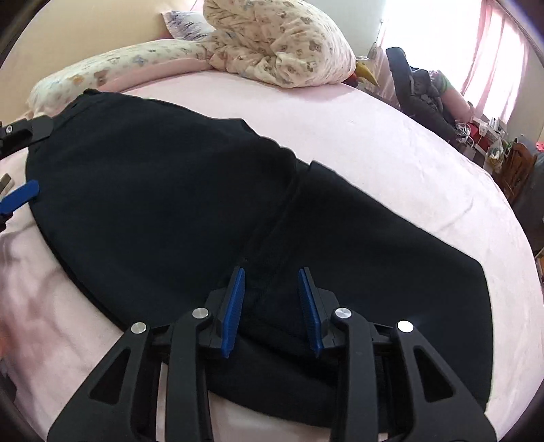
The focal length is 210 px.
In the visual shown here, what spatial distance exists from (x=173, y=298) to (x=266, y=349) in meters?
0.058

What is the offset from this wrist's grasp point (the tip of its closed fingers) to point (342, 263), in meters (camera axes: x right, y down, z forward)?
(0.047, -0.008, 0.007)

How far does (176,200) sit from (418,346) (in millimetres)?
168

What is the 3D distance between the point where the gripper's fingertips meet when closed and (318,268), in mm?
30

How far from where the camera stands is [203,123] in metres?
0.220

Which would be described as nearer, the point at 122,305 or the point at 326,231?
the point at 122,305

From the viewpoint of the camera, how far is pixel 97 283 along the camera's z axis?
90 mm

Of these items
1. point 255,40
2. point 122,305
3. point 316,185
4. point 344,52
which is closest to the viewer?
point 122,305

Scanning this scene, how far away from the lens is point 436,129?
1016mm

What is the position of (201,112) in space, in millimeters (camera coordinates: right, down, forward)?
(-119, -187, 311)

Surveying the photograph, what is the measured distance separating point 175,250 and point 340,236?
0.114m

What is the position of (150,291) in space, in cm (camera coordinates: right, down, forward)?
(-6.9, 4.0, 10.1)

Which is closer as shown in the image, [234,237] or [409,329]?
[409,329]

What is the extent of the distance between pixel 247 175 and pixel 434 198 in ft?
1.119

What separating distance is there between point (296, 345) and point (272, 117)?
355 millimetres

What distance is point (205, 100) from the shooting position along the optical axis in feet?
1.156

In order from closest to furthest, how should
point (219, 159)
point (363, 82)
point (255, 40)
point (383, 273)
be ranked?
point (383, 273) < point (219, 159) < point (255, 40) < point (363, 82)

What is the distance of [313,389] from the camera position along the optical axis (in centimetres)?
8.3

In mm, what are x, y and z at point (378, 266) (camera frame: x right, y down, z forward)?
(79, 33, 139)

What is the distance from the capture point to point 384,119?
57.0cm

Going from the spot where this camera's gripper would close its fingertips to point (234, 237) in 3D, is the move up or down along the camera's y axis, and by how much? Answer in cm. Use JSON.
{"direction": "up", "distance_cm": 2.6}

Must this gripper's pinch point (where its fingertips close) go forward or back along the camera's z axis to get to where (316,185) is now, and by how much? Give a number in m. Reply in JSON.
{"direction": "forward", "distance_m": 0.030}

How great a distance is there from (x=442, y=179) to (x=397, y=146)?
14.3 centimetres

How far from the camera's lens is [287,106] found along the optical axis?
406 mm

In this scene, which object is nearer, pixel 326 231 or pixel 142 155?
pixel 326 231

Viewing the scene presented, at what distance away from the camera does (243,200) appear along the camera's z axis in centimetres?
16.0

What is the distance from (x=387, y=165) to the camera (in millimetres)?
325
